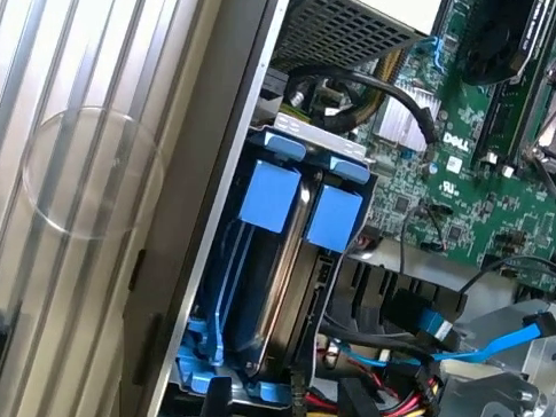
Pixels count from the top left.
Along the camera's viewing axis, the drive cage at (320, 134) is 19 cm out.
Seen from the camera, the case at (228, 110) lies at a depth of 18 cm.
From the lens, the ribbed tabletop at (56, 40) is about 30 cm away.
